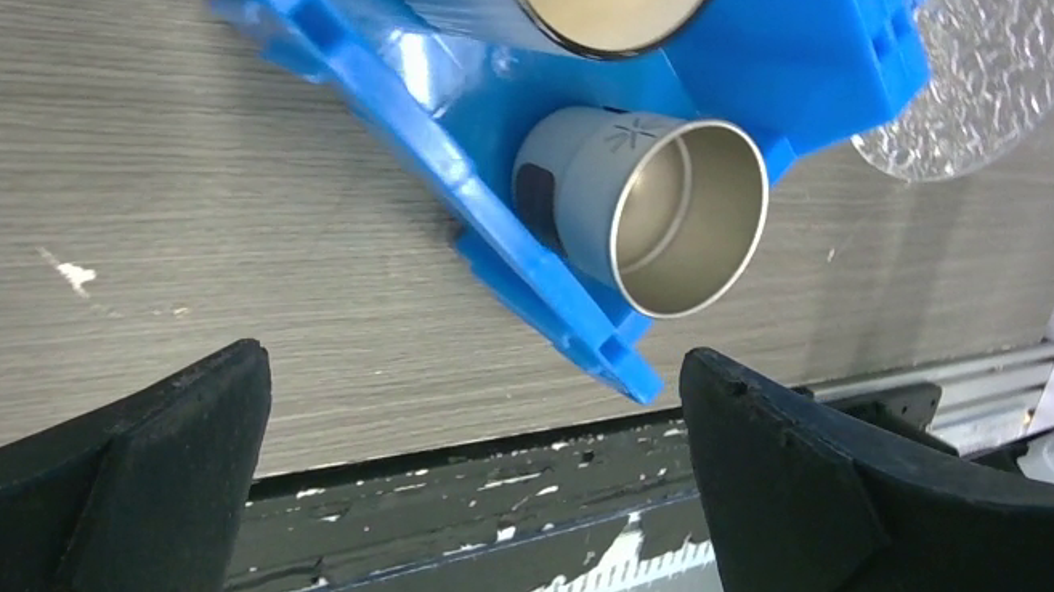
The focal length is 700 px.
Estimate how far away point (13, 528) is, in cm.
6.9
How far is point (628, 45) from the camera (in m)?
0.205
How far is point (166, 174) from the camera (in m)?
0.251
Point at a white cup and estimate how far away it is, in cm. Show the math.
Pixel: (671, 169)
Endpoints: (515, 201), (762, 226)
Span in pixels = √((762 − 515)² + (226 − 201)²) = 248 px
Real span ≈ 10.1 cm
Distance from the camera = focal length × real span / span in pixels = 700 × 10.1 / 248 = 28.5 cm
